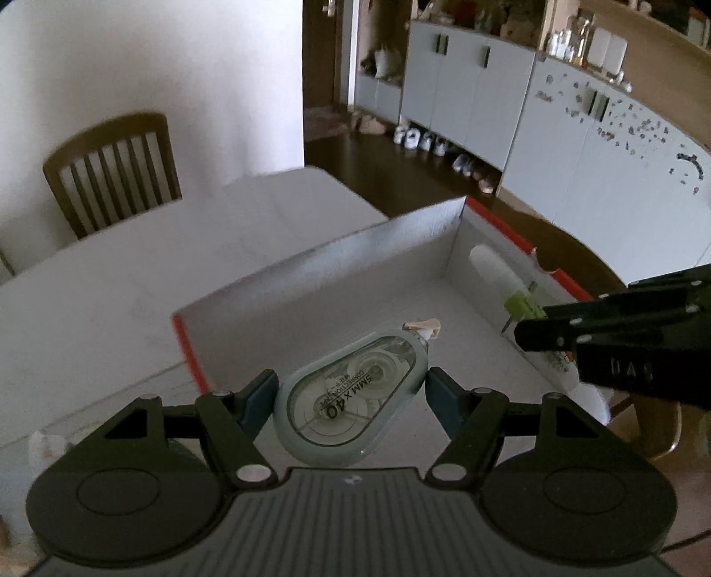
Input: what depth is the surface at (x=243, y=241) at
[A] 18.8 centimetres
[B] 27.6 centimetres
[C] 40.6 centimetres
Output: C
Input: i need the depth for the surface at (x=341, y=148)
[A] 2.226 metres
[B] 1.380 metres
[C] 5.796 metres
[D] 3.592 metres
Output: A
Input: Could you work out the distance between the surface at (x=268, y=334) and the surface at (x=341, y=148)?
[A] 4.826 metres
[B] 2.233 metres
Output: B
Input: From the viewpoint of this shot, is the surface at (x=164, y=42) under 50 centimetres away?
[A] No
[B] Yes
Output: A
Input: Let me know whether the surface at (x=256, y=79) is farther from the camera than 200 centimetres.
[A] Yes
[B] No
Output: B
